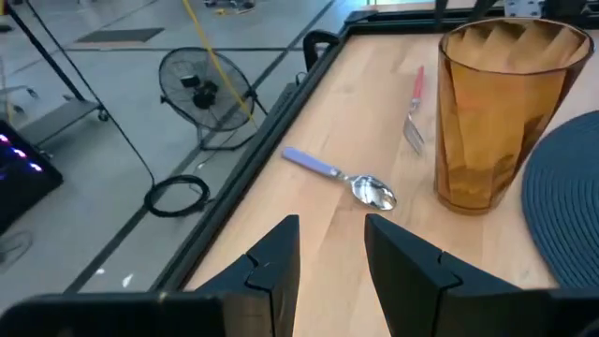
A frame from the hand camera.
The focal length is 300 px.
Is it the case that the pale blue handle @ 310,162 is closer to the camera than the surface at 452,166?

No

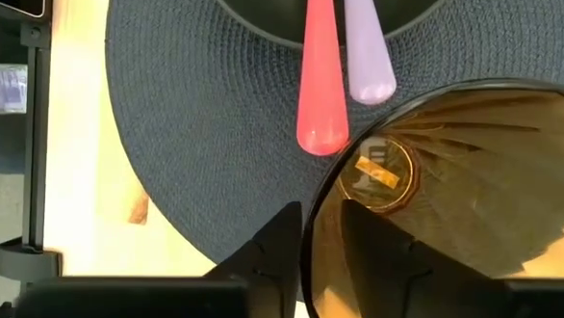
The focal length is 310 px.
Is it the case that the surface at 49,100 is closer to the camera than the lilac handle @ 367,50?

No

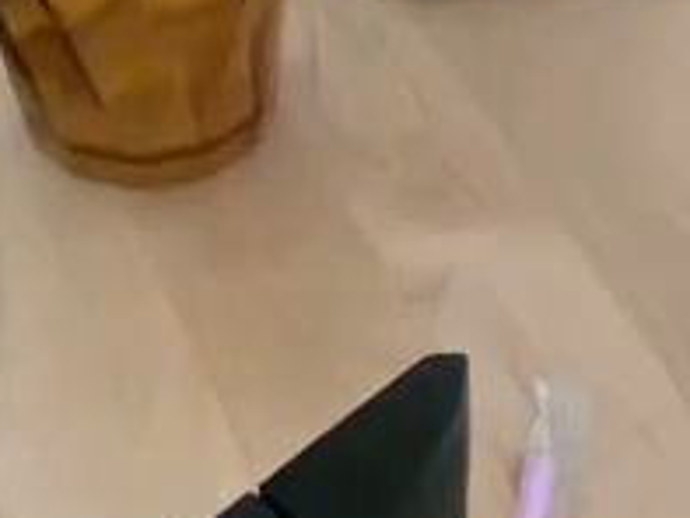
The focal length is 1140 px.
Is it the case that the surface at 148,512 is closer to the camera than the surface at 674,82?

Yes

